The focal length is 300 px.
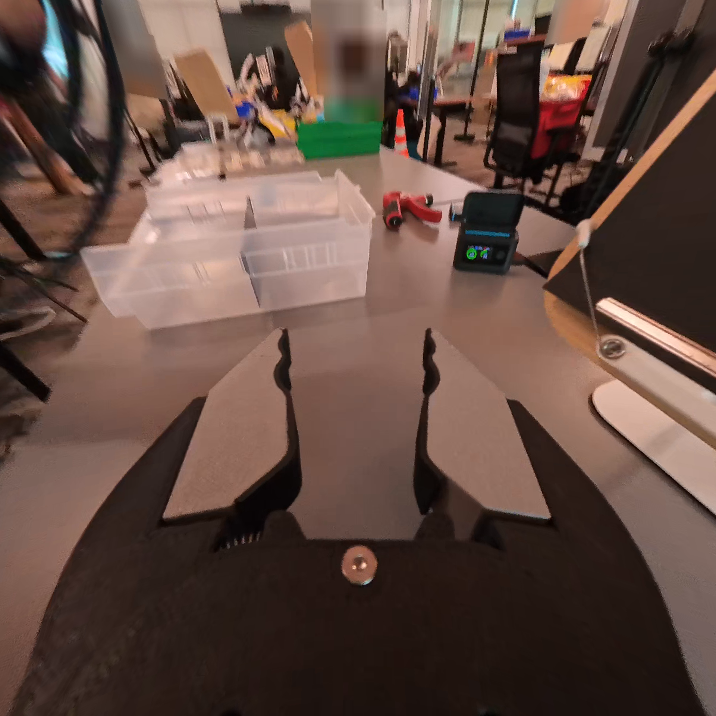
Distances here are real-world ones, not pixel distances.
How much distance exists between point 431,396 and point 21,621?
255mm

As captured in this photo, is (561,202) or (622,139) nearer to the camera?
(622,139)

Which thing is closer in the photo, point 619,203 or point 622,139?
point 619,203

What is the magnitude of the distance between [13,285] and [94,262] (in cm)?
261.7

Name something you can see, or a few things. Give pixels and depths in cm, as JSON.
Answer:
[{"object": "white stand", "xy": [664, 448], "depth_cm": 21.9}, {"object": "grey table", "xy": [407, 310], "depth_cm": 36.6}, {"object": "lit screen", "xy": [486, 252], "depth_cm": 40.1}, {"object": "red clamp", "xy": [410, 209], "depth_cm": 59.5}]

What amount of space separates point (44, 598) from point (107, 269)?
0.260 metres

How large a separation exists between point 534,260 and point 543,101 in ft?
7.744

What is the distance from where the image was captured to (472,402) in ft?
0.296

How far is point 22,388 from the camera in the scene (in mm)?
1352

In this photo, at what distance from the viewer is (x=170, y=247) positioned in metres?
0.289

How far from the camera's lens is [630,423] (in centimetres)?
23.6

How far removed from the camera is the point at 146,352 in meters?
0.324

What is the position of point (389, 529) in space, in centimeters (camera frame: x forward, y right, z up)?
(19.1, 2.0, -10.9)

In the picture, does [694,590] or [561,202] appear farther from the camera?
[561,202]

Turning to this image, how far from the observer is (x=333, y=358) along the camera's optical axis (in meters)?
0.308

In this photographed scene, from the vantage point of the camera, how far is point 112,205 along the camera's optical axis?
3312mm

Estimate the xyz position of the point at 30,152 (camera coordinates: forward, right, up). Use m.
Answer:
(3.376, -3.678, 2.311)

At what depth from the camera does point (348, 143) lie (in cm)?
101.7
